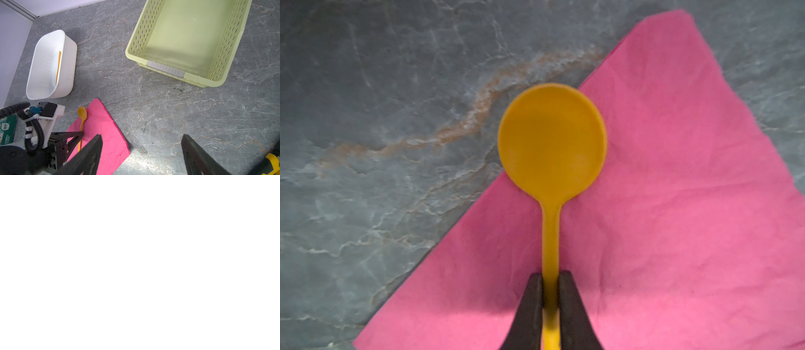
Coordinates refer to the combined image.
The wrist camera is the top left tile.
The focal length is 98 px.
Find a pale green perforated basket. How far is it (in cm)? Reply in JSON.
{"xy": [189, 38], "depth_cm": 28.0}
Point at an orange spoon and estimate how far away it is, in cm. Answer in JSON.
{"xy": [82, 113], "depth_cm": 32.4}
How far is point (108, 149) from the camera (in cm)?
28.5
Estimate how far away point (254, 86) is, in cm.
21.9
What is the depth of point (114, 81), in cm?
33.0
